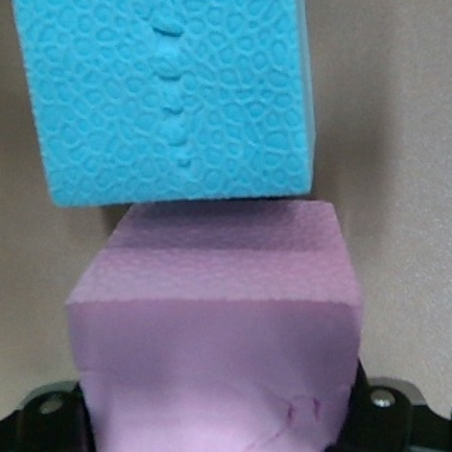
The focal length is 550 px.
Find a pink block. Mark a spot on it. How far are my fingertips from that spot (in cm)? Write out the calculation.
Where the fingertips would meet: at (232, 345), depth ≈ 16.4 cm
Pink block: at (216, 312), depth ≈ 11.4 cm
Forward = object depth − fingertip depth = 11.4 − 16.4 = -5.0 cm
Right of the fingertips ≈ 0.0 cm
Down from the fingertips ≈ -2.5 cm
Straight-line distance = √(forward² + right² + down²) = √((-5.0)² + 0.0² + (-2.5)²) = 5.6 cm
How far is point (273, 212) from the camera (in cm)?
15.2
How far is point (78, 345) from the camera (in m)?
0.115
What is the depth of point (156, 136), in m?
0.112
